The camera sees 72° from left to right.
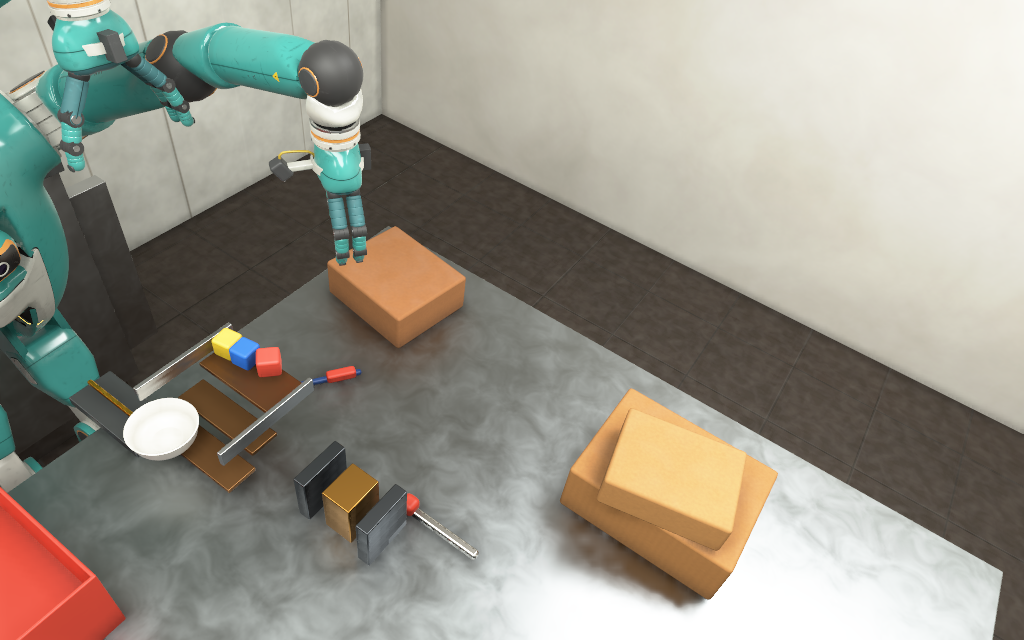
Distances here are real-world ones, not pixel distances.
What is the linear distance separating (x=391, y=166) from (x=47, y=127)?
2.064m

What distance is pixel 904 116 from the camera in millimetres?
2120

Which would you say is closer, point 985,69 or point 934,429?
point 985,69

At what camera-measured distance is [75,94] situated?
794mm

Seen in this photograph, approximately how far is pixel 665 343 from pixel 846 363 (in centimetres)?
68.6

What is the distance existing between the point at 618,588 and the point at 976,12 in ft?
6.054

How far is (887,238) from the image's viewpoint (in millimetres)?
2355

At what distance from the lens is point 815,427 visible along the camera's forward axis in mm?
2376

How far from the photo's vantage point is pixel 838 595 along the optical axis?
105.0 cm

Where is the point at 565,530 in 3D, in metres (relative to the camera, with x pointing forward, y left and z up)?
(1.069, -0.081, -0.320)

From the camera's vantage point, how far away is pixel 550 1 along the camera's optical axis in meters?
2.566

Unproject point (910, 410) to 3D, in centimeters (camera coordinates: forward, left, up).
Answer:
(248.4, -140.8, -32.0)

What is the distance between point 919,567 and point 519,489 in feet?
2.090

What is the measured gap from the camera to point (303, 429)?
3.724ft

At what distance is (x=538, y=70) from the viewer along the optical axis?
2.760m

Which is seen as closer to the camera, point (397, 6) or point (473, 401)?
point (473, 401)

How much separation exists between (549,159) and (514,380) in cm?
189.5

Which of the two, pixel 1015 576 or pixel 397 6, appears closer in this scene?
pixel 1015 576

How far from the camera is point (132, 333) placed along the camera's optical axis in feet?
6.570

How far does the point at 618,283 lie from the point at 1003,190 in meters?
1.262

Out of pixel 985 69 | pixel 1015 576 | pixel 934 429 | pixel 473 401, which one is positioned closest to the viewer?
pixel 473 401

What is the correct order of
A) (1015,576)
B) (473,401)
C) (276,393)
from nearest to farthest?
(276,393), (473,401), (1015,576)

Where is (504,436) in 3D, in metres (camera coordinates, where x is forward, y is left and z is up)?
(1.173, 0.013, -0.194)
